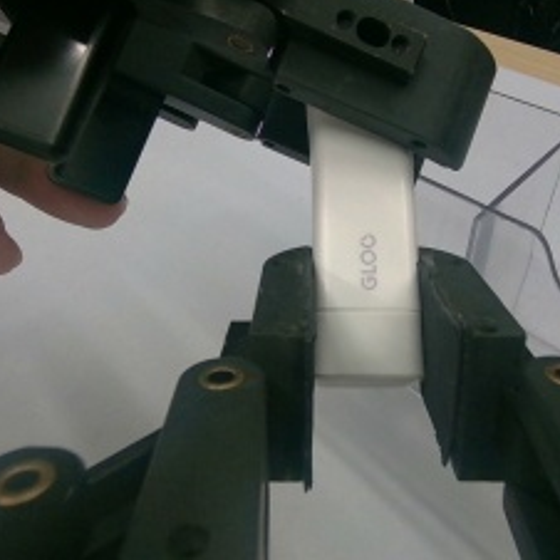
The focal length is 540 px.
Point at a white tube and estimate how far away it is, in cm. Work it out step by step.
Location: (360, 273)
Opposite edges: (314, 248), (416, 244)
Span in the image = √((416 − 314)² + (248 − 244)²) = 102 px
Actual span ≈ 1.8 cm
Distance from the camera = focal length × actual span / span in the image = 540 × 1.8 / 102 = 9.5 cm
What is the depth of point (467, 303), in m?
0.081
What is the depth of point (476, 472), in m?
0.077
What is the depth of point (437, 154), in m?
0.102
